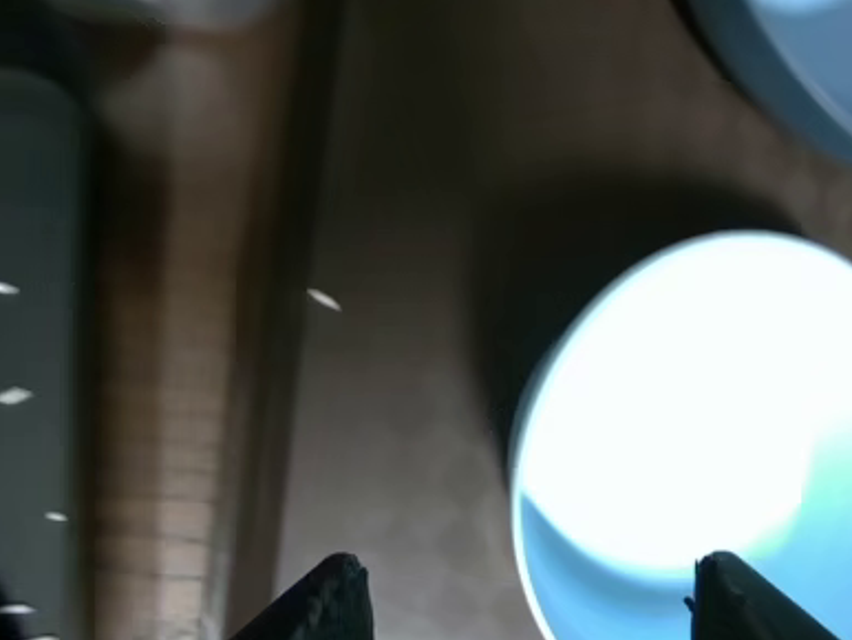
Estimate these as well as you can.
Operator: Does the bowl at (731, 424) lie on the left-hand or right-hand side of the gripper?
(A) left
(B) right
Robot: B
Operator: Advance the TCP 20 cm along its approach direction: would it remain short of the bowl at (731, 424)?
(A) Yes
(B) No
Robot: B
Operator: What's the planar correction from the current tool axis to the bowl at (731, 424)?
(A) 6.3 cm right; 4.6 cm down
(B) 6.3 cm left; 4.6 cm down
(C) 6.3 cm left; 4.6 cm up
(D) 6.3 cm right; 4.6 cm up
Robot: A
